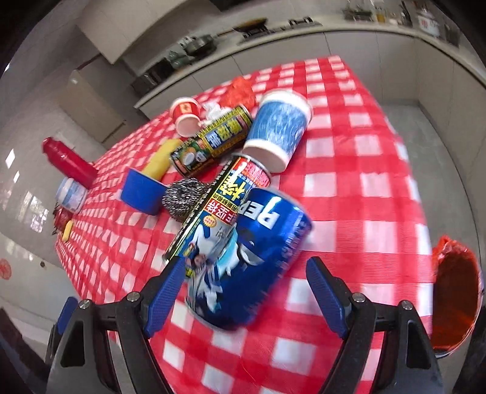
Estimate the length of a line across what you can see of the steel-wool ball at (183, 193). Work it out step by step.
Physical size ≈ 5.4 cm
Edge pixels: (168, 213), (196, 178)
Size in pixels = sqrt((196 - 168)^2 + (213 - 178)^2) = 45 px
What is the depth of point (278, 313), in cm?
14.2
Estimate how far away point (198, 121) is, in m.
0.34
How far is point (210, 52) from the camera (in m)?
1.33
